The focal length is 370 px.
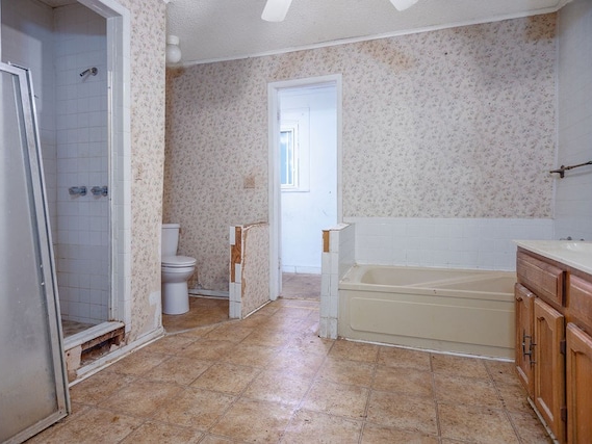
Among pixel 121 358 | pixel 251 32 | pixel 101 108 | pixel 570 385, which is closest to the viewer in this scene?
pixel 570 385

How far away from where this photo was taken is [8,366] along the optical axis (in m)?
1.36

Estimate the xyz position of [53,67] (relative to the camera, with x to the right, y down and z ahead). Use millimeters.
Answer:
(-1851, -1183, 2743)

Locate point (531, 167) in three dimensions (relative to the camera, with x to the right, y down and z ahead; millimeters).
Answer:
(1817, -419, 2897)

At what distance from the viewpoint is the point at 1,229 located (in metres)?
1.38

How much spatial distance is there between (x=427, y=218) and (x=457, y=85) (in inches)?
43.5

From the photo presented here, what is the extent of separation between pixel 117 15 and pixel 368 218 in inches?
93.3

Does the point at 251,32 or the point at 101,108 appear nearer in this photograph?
the point at 101,108

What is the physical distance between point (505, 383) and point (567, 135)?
178 cm

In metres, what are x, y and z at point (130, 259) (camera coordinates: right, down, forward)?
(-1.04, 0.23, 2.26)

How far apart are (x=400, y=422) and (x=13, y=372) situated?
1.58 metres

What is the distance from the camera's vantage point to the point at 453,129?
304cm

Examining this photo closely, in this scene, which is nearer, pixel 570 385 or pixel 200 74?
pixel 570 385

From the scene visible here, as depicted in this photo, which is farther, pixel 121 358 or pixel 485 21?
pixel 485 21

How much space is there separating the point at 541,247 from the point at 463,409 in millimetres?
819

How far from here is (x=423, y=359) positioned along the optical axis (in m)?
2.29

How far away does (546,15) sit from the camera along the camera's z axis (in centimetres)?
281

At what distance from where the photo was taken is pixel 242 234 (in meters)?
2.92

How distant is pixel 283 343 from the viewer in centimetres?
249

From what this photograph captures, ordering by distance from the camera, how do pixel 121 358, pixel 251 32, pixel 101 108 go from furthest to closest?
1. pixel 251 32
2. pixel 101 108
3. pixel 121 358

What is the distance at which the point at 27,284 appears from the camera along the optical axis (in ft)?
4.75

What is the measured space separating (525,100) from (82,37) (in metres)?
3.39

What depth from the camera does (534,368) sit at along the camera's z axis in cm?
161
